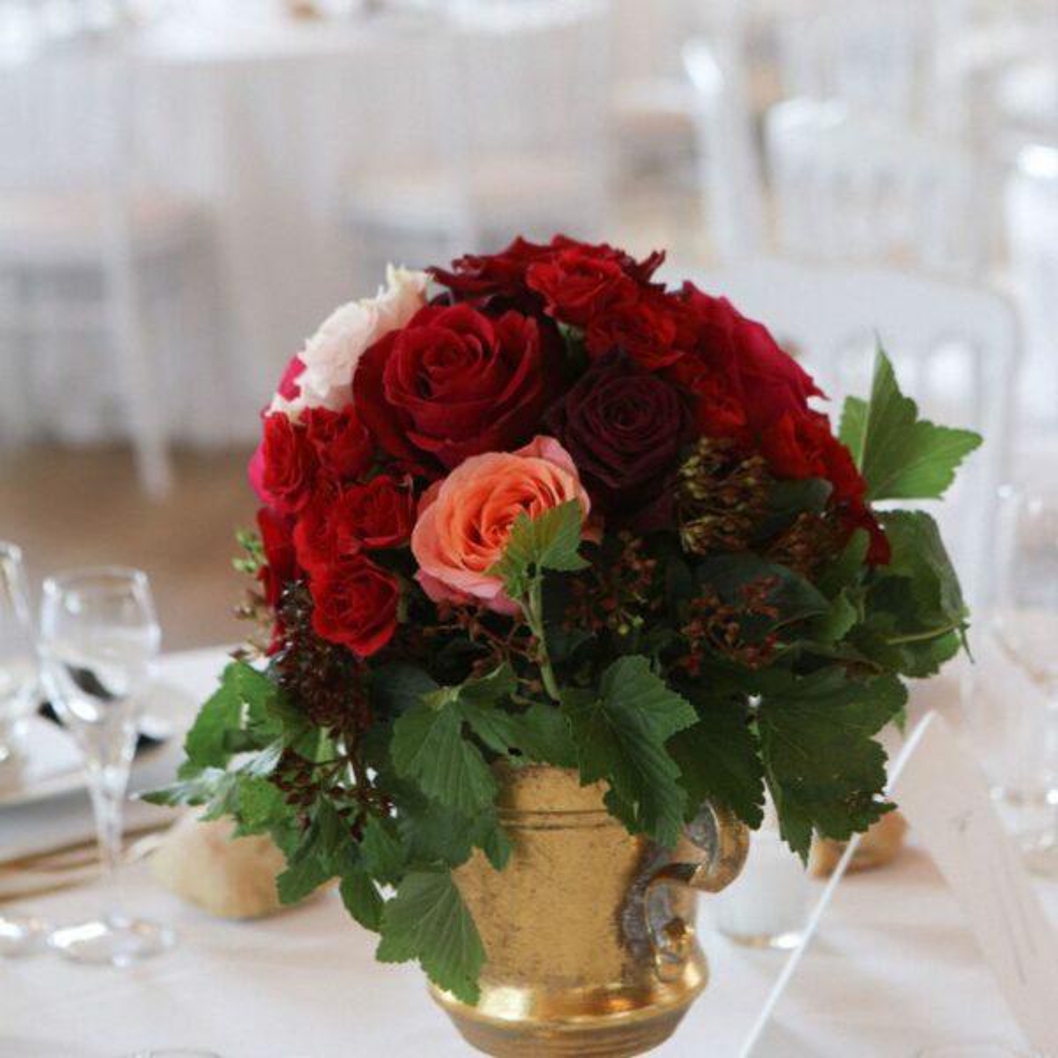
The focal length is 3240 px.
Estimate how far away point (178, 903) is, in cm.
149.7
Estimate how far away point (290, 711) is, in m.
1.214
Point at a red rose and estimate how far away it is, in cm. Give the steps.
Location: (519, 263)
Edges: (438, 281), (663, 254)
Size in pixels = √((663 − 438)² + (281 − 254)²) = 227 px
True size ≈ 8.8 cm
Distance = focal length × true size ÷ size in pixels = 3240 × 8.8 ÷ 227 = 125.6 cm
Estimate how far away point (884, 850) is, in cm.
148.6
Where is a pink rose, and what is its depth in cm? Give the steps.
Location: (487, 519)
Edges: (424, 589), (558, 443)
Size in pixels = √((558 − 424)² + (589 − 443)²) = 198 px
True size ≈ 7.2 cm
Distance = focal length × true size ÷ size in pixels = 3240 × 7.2 ÷ 198 = 117.8 cm
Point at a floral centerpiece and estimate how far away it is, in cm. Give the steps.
Location: (565, 582)
Edges: (191, 730), (967, 434)
Size in pixels = √((967 − 191)² + (730 − 434)²) = 831 px
True size ≈ 30.9 cm
Distance = focal length × true size ÷ size in pixels = 3240 × 30.9 ÷ 831 = 120.5 cm
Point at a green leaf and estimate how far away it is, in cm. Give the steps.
Location: (632, 745)
Edges: (610, 665), (662, 843)
Size in pixels = √((662 − 610)² + (843 − 665)²) = 185 px
True size ≈ 6.7 cm
Distance = focal length × true size ÷ size in pixels = 3240 × 6.7 ÷ 185 = 117.3 cm
